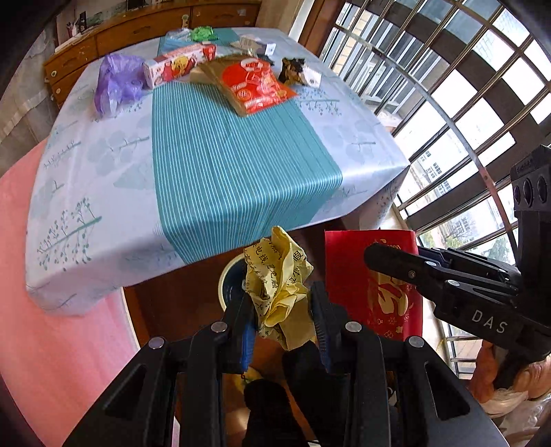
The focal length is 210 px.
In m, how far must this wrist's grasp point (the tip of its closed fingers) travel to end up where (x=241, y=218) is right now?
0.132

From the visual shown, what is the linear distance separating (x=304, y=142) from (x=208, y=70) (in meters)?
0.212

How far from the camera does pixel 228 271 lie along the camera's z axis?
61.6 cm

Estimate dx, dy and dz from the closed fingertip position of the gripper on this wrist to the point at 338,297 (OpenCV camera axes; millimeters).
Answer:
(44, 15, 33)

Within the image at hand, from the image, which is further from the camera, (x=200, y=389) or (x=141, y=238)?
(x=141, y=238)

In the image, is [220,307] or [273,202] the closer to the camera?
[273,202]

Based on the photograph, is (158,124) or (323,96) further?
(323,96)

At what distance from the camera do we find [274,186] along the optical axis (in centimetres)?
23.8

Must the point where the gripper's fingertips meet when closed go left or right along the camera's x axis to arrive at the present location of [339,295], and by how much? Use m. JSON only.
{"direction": "right", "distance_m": 0.045}

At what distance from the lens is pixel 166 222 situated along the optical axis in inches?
7.56

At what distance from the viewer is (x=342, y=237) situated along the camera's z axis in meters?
0.172

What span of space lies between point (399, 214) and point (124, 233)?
0.825 m

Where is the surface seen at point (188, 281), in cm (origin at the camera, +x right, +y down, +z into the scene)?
(-38.9, 18.3, 77.9)

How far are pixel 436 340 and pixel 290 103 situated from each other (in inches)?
38.94

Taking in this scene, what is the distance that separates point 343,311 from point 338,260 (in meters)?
0.083

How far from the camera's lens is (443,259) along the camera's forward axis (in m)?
0.121

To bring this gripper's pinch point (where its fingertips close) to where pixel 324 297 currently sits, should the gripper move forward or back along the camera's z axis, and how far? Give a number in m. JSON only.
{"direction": "back", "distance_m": 0.030}

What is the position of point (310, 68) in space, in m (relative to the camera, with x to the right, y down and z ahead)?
(0.046, -0.303, 0.292)

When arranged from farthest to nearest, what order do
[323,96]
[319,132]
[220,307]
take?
[220,307]
[323,96]
[319,132]

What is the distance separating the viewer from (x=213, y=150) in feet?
0.769

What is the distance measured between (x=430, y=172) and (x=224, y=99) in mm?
644

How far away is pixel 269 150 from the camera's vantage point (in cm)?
25.5

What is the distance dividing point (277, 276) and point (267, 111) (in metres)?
0.274

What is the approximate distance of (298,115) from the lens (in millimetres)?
295

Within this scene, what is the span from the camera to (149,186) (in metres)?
0.199

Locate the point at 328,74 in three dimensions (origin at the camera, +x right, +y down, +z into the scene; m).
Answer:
(0.104, -0.388, 0.388)

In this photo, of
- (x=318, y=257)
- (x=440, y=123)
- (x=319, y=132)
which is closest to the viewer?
(x=319, y=132)
